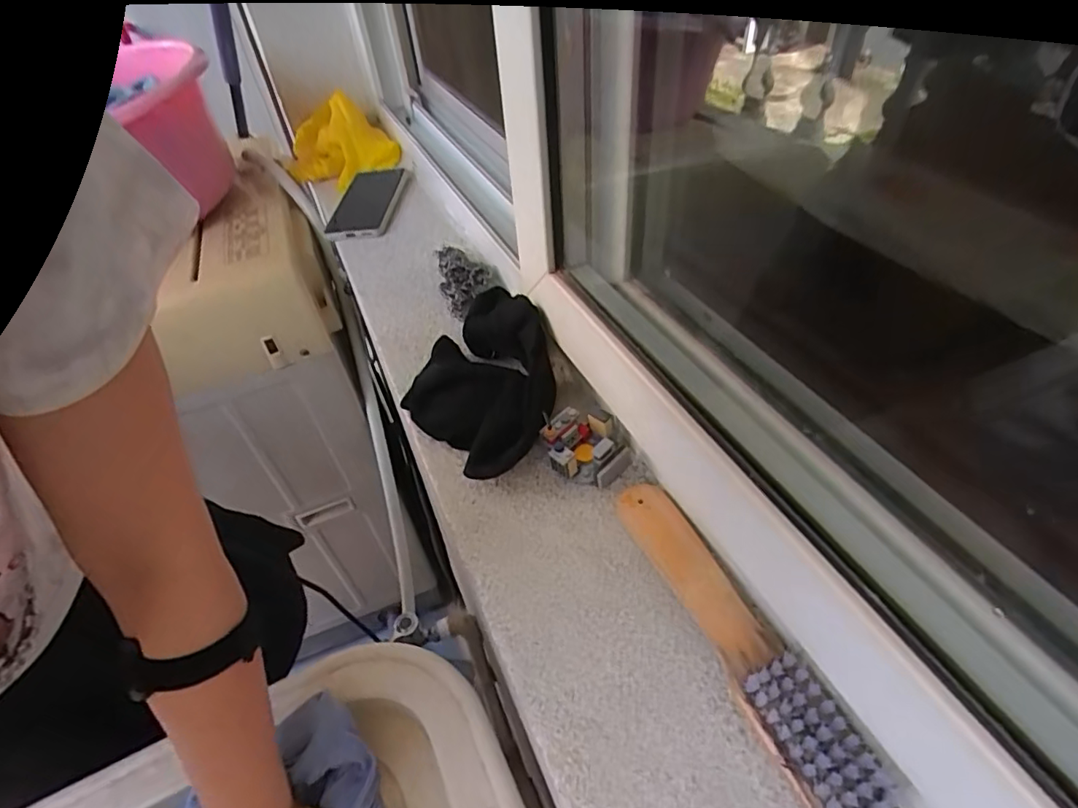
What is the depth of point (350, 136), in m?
0.759
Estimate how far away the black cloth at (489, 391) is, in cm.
46.0
